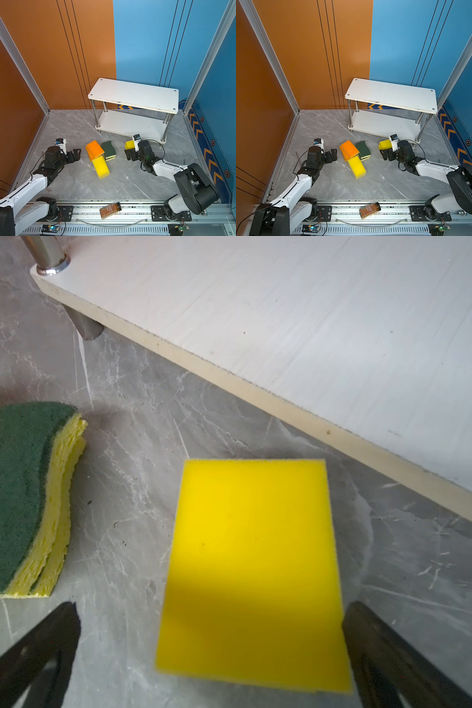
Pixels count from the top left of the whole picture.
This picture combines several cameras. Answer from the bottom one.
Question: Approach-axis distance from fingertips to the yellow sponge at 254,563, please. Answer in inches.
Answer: Something like 0.8 in.

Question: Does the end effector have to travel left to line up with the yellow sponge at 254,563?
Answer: no

